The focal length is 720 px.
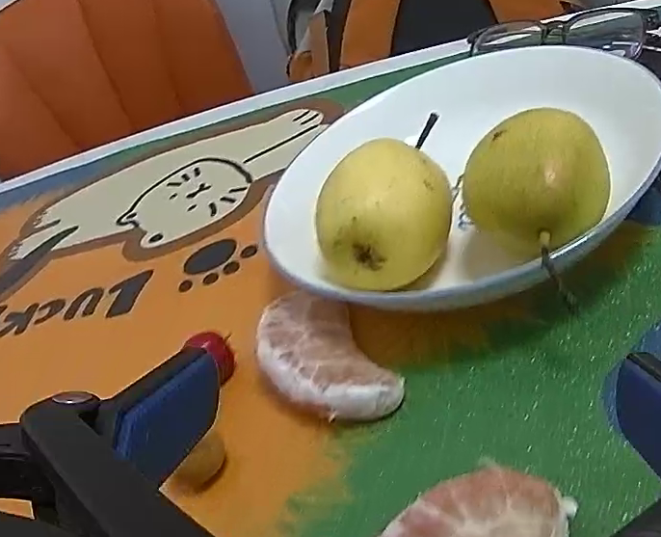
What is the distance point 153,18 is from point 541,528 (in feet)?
3.653

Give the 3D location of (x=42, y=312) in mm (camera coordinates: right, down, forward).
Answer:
(-204, 35, 482)

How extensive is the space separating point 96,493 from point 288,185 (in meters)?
0.320

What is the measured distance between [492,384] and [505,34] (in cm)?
32.1

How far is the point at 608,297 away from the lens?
0.281 meters

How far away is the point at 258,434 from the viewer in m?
0.306

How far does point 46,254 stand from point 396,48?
432mm

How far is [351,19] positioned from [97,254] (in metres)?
0.443

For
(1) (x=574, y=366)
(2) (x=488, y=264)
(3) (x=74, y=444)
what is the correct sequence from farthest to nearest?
(2) (x=488, y=264) → (1) (x=574, y=366) → (3) (x=74, y=444)

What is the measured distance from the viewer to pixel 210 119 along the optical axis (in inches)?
25.55

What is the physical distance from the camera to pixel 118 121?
1217 mm

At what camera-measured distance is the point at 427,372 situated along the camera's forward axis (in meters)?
0.294

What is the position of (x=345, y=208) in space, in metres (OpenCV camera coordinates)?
(0.006, -0.025, 0.301)

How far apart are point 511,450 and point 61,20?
3.843 ft

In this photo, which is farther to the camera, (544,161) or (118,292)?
(118,292)

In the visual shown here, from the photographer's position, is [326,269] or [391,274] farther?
[326,269]

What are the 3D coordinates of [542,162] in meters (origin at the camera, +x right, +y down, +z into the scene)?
(0.080, -0.040, 0.263)

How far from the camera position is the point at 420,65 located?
54.4 cm

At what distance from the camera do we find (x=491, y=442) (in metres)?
0.252

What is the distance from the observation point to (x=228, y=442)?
31.0 cm

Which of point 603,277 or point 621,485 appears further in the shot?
point 603,277

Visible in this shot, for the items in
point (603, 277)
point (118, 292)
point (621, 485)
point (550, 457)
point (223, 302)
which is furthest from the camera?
point (118, 292)

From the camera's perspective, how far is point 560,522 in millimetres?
207
